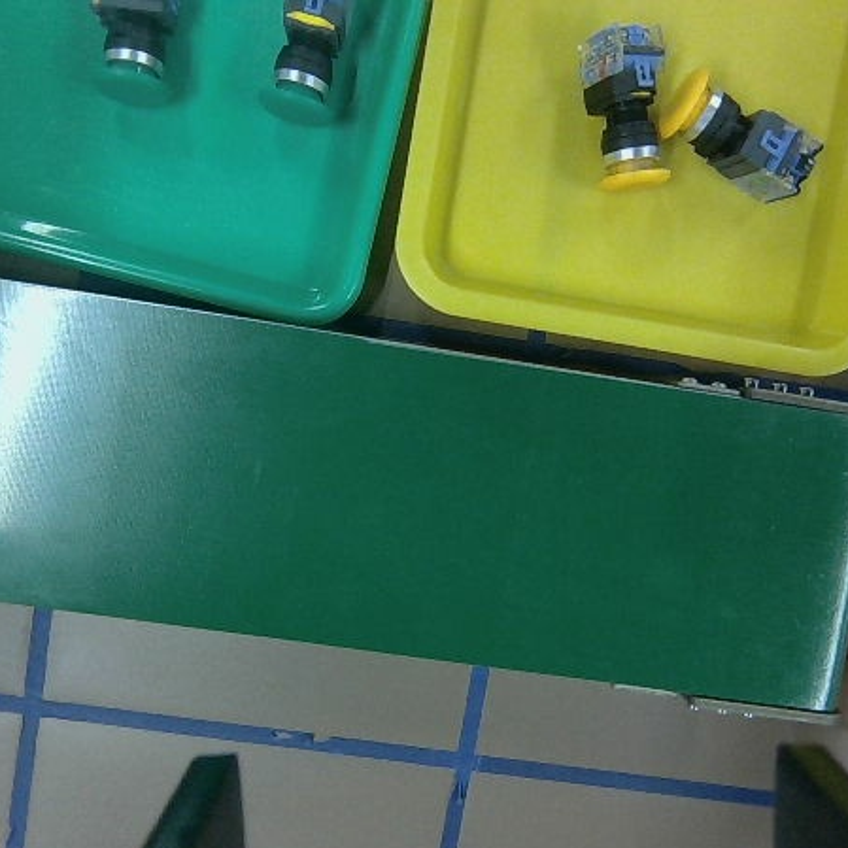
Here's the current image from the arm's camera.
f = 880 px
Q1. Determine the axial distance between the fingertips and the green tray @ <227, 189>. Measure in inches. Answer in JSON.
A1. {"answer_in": 13.0}

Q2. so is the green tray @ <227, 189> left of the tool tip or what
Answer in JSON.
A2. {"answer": true}

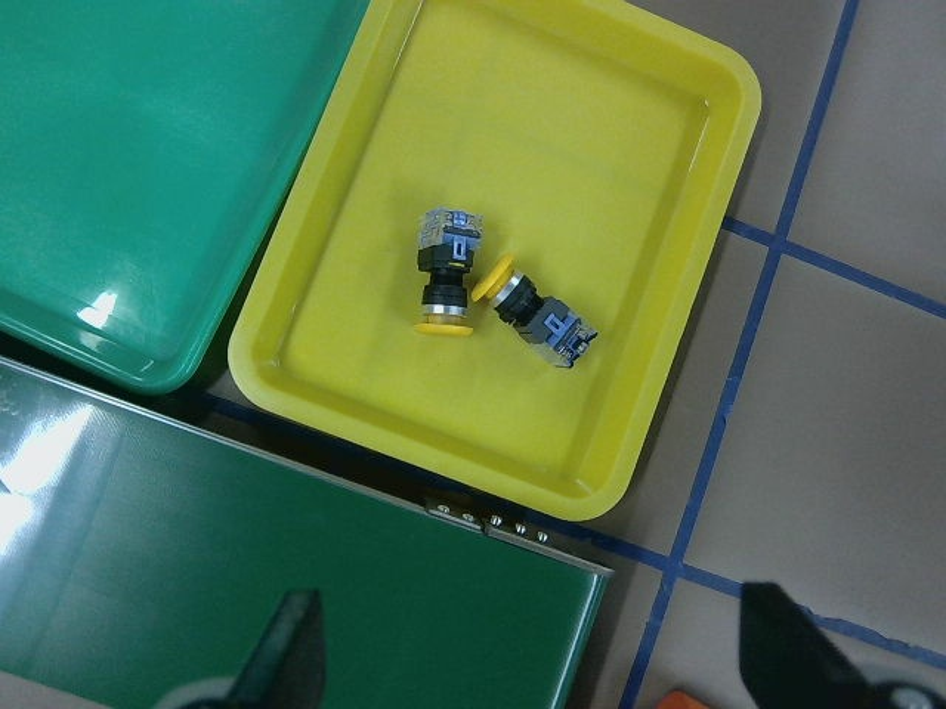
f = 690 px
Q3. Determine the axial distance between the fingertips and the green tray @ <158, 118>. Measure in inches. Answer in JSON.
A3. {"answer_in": 12.1}

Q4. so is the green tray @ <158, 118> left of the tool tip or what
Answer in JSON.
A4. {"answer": true}

